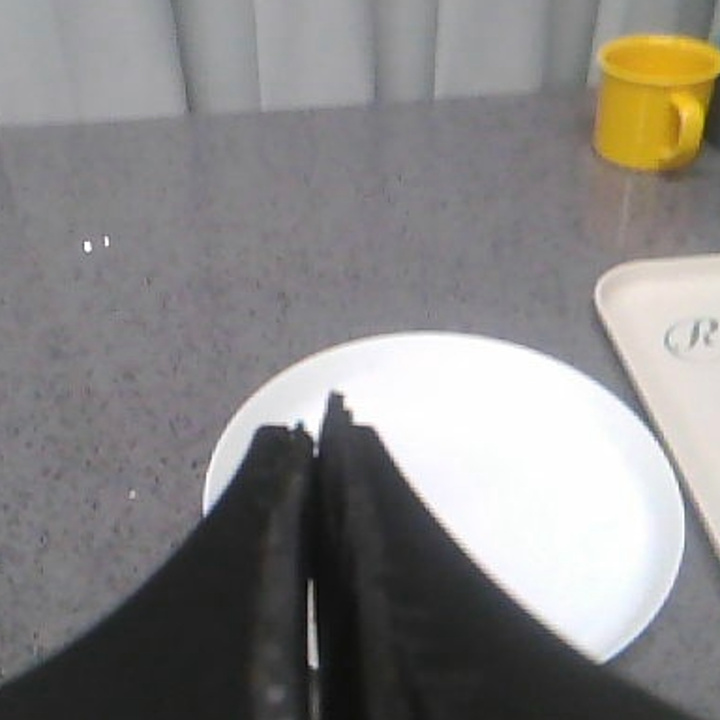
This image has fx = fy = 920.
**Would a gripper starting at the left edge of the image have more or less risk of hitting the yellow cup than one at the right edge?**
less

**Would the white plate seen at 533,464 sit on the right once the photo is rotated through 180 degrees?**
no

